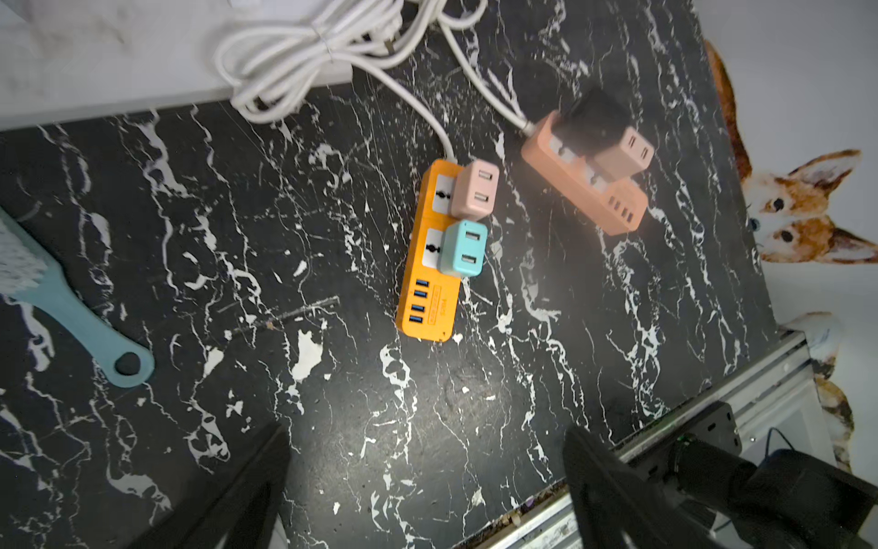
How far to go forward till I'm level with the smooth teal plug @ (461, 256), in cm? Round it. Don't use digits. Answer: sixteen centimetres
To center the gripper on the smooth teal plug @ (461, 256), go left or right? Answer: right
Hey, is the orange socket strip @ (428, 298) within 30 centimetres of your fingertips right now? Answer: yep
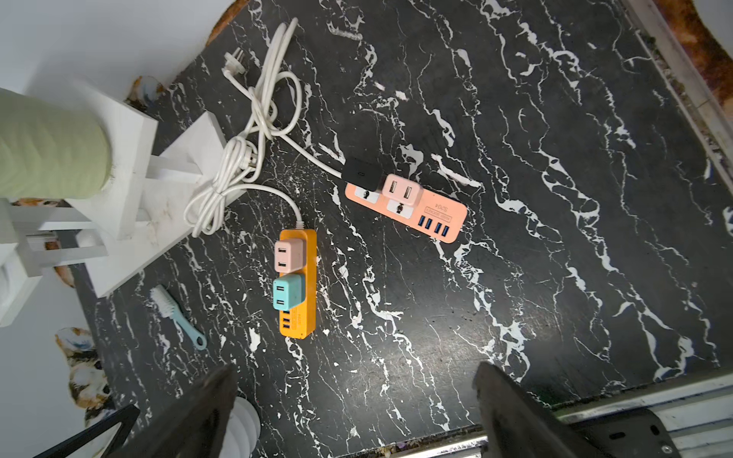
How far to go forward till I'm level with the black plug @ (362, 174), in cm? Round it. Don't use digits. Answer: twenty-three centimetres
To center the gripper on the pink plug @ (288, 249), go left or right? Answer: left
Hey, is the orange socket strip @ (299, 318) within 50 centimetres of your fingertips right now? Answer: yep
